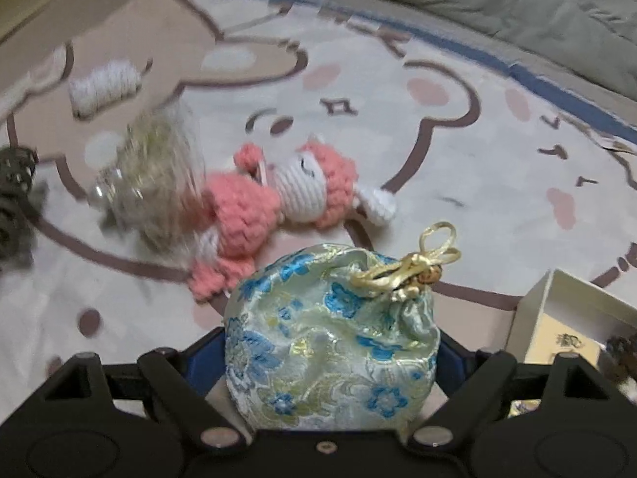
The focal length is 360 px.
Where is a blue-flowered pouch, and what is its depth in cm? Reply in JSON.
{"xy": [322, 343], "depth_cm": 10.8}
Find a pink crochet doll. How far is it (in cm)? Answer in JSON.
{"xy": [268, 206], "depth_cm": 21.1}
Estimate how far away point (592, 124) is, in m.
0.335
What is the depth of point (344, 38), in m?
0.363
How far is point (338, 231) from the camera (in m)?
0.247
